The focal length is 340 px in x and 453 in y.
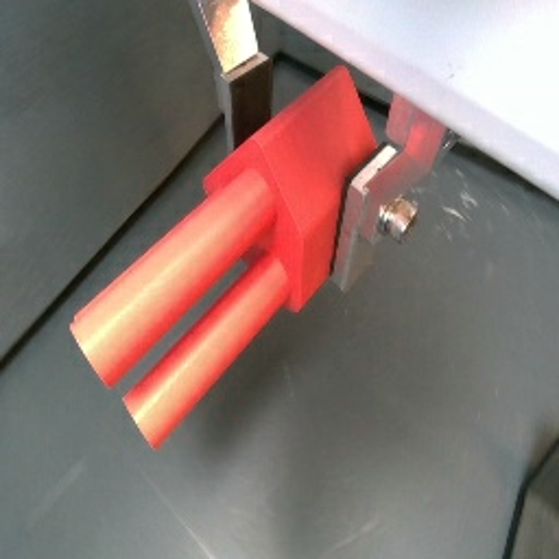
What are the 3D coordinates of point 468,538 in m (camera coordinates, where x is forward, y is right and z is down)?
(0.154, 0.089, 0.087)

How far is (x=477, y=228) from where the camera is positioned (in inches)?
8.75

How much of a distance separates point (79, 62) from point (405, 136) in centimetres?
20.2

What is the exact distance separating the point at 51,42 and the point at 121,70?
39mm

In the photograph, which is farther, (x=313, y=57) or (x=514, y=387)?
(x=313, y=57)

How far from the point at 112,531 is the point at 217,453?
0.055m

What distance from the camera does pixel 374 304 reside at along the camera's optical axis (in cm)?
20.4

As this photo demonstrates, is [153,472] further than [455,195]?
No

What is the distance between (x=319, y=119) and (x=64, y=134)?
0.170 m

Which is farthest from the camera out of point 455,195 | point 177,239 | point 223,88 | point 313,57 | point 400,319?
point 313,57

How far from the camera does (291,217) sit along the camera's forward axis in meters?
0.115

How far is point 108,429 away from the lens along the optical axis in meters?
0.182

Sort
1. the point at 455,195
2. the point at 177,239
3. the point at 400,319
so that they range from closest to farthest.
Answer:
the point at 177,239
the point at 400,319
the point at 455,195

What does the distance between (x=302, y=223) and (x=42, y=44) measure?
19.0 centimetres

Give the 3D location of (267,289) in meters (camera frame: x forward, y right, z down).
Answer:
(0.130, -0.002, 0.002)

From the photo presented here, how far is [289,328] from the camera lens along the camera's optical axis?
20.0cm

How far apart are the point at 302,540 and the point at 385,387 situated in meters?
0.071

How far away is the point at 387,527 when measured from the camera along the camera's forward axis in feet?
0.515

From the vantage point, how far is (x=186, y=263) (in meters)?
0.107

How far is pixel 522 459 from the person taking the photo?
0.543ft

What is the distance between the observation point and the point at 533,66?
0.054 m

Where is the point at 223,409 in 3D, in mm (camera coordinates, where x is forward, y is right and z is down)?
(183, -26, 51)

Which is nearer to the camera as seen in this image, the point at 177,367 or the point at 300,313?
the point at 177,367
